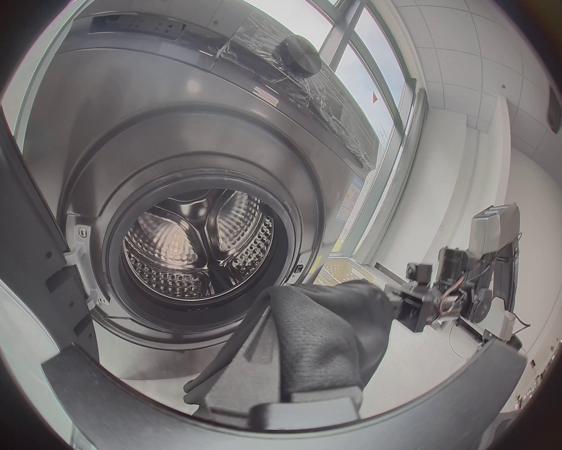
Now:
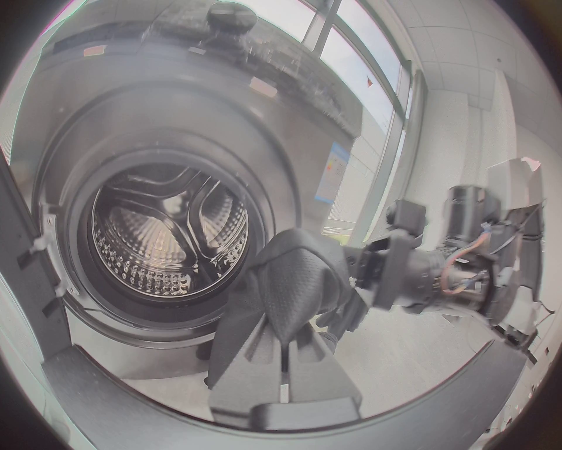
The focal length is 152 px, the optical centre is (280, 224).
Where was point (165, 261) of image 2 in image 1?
[179, 262]
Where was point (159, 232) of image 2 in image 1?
[174, 234]
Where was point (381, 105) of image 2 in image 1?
[383, 120]
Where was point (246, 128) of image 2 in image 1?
[297, 165]
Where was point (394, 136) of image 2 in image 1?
[392, 151]
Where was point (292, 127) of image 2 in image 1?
[329, 165]
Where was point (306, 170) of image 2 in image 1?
[332, 199]
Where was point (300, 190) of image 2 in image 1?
[325, 215]
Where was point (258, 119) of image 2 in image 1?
[307, 159]
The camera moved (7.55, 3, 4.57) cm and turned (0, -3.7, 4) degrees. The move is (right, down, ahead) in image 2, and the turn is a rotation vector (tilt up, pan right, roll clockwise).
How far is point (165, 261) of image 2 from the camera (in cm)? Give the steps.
Same point in image 1: (179, 262)
Lens distortion: too large to triangulate
Estimated depth: about 43.6 cm
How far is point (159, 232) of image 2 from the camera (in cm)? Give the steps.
Same point in image 1: (174, 234)
Lens distortion: too large to triangulate
Estimated depth: about 40.3 cm
